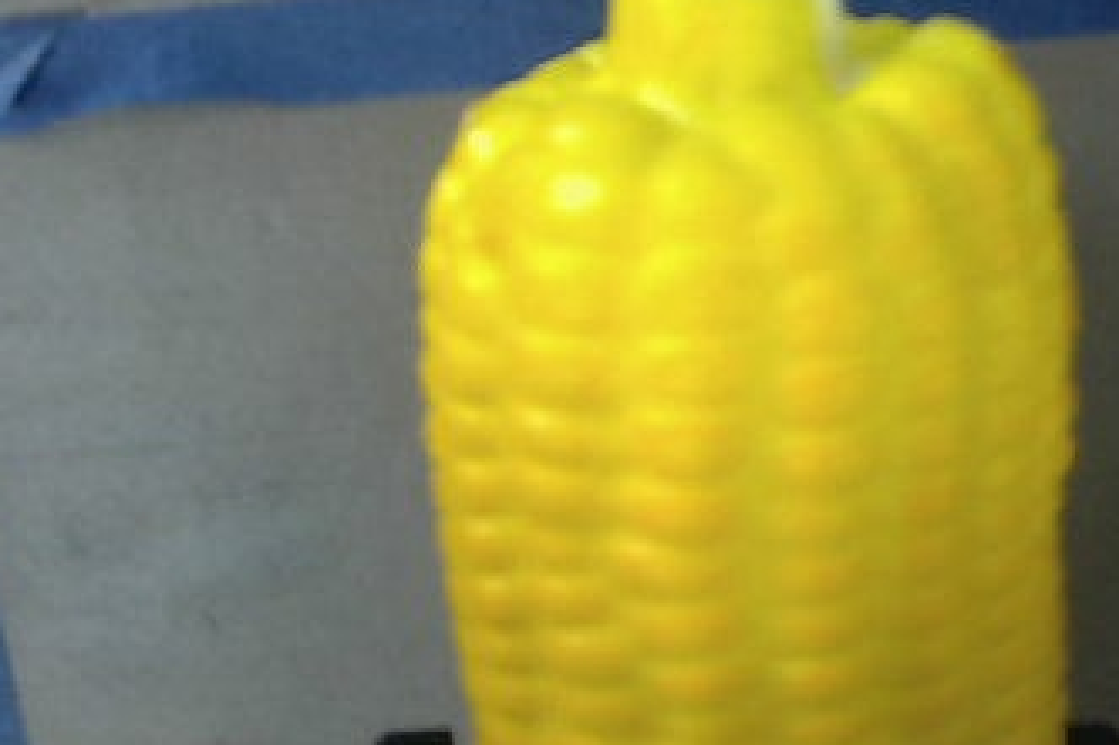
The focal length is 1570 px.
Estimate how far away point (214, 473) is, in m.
0.157
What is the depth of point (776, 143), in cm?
10.2
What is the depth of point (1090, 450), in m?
0.152
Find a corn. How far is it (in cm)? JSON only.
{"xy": [743, 267], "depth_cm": 10.0}
